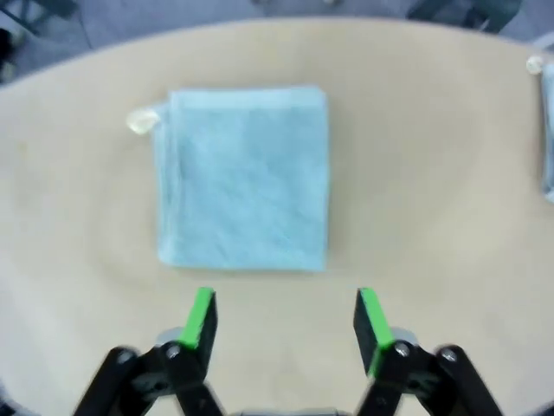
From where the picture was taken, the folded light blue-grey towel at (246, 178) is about 12.0 inches away.
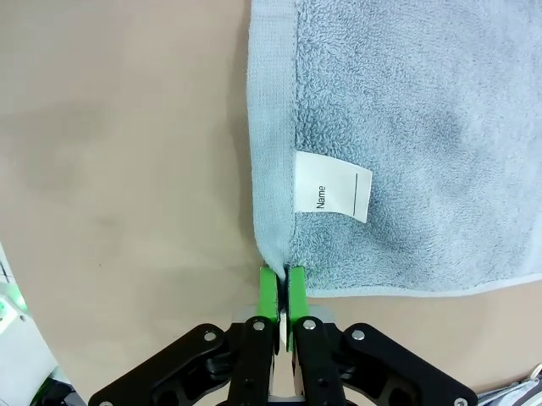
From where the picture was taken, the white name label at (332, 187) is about 5.4 inches away.
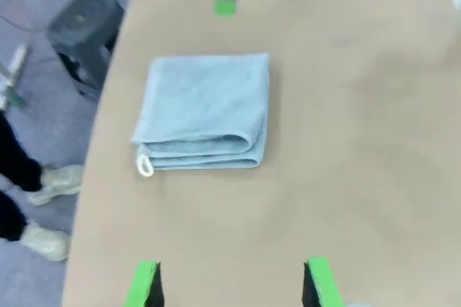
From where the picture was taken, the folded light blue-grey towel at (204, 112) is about 20.8 inches away.
